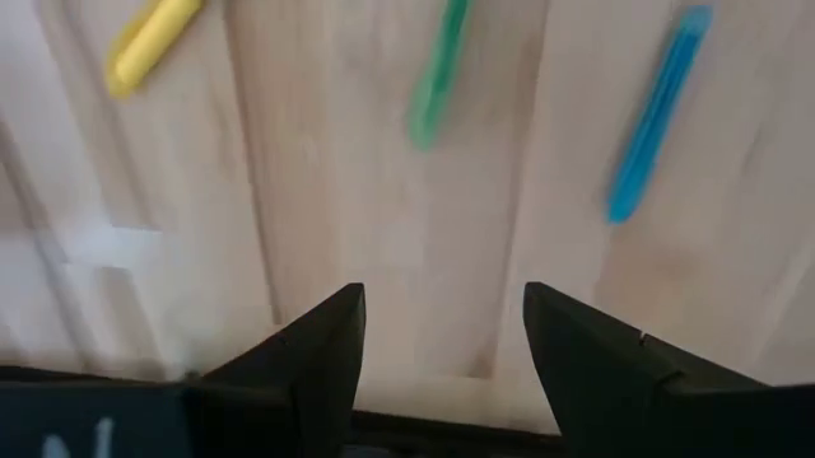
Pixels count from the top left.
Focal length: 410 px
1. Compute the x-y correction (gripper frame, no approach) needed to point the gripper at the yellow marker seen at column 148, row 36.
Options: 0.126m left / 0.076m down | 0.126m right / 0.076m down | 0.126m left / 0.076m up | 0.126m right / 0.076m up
0.126m left / 0.076m up
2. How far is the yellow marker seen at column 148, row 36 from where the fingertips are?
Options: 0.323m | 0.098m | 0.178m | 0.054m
0.178m
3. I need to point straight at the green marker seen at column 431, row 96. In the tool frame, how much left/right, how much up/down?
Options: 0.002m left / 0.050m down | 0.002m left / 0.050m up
0.002m left / 0.050m up
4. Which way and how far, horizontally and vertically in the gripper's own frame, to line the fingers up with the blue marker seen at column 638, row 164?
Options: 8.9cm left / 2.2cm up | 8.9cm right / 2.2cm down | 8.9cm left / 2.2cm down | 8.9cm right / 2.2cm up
8.9cm right / 2.2cm up
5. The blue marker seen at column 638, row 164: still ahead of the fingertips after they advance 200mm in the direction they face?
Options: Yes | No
No
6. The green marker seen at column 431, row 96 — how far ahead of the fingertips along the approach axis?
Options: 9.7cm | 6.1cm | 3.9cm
9.7cm
